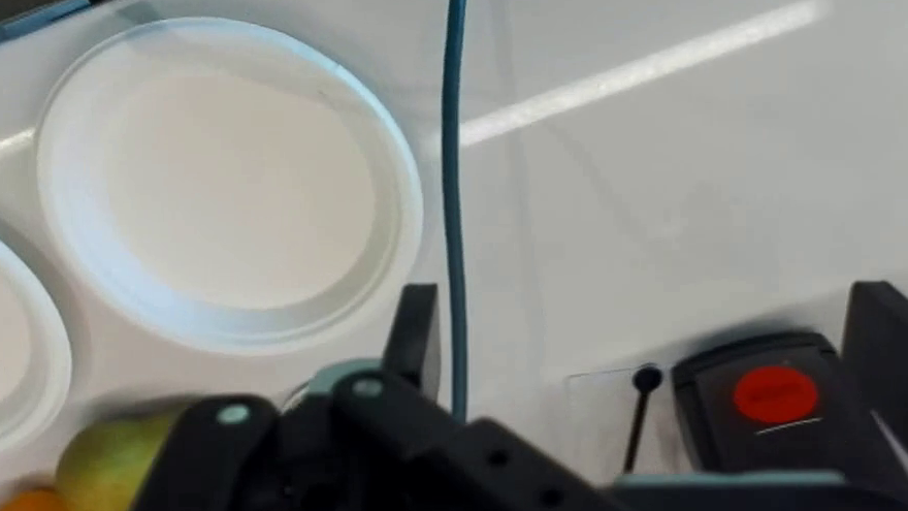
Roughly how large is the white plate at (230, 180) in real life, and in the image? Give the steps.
Physical span ≈ 22.1 cm
Edges: (39, 186), (419, 186)
Apparent span = 419 − 39 = 380 px
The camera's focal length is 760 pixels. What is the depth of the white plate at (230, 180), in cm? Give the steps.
Depth = focal length × physical span ÷ apparent span = 760 × 22.1 ÷ 380 = 44.2 cm
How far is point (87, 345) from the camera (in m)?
0.511
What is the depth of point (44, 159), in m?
0.433
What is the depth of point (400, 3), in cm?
42.2
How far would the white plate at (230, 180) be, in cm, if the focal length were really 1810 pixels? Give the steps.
Depth = focal length × physical span ÷ apparent span = 1810 × 22.1 ÷ 380 = 105.3 cm
